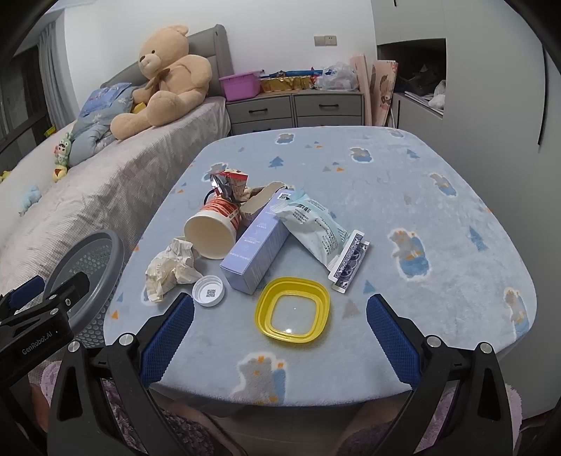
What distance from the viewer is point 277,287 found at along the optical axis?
0.764ft

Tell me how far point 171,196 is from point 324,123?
1217mm

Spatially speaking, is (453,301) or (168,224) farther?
(168,224)

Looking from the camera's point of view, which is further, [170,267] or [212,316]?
[170,267]

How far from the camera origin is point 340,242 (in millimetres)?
257

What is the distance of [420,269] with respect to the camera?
0.754 feet

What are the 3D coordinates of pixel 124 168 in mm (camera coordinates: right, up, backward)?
(-532, 226, -566)

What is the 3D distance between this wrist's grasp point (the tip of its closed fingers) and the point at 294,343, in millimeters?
98

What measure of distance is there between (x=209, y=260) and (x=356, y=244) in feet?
0.644

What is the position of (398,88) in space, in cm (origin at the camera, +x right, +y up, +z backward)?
(77.9, 97.0, -102.8)

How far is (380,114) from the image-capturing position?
1.194m

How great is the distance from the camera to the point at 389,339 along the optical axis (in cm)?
8.0

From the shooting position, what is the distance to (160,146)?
728mm

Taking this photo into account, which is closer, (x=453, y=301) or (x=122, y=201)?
(x=453, y=301)

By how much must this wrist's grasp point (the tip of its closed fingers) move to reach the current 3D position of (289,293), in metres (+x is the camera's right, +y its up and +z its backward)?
(0.009, -0.029, -0.106)

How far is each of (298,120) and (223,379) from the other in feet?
4.807

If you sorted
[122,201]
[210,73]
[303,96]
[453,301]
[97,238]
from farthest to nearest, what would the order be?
[303,96] → [210,73] → [122,201] → [97,238] → [453,301]

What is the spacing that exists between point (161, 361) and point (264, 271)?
0.188 metres

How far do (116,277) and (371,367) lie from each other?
0.373m

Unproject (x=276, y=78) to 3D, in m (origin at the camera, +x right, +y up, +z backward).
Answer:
(-0.029, 1.132, -1.265)

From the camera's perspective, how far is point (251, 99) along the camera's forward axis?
1.230m

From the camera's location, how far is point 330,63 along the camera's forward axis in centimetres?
120.5

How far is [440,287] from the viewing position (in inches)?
8.09

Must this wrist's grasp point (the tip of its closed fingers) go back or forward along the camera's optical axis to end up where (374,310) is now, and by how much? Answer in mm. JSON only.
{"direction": "back", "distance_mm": 28}

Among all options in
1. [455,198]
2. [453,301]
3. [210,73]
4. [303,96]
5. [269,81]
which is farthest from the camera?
[269,81]

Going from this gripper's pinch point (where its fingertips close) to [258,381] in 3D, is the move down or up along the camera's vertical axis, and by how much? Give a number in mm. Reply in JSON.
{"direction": "down", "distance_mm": 103}

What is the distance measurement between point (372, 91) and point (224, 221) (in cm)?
159.6
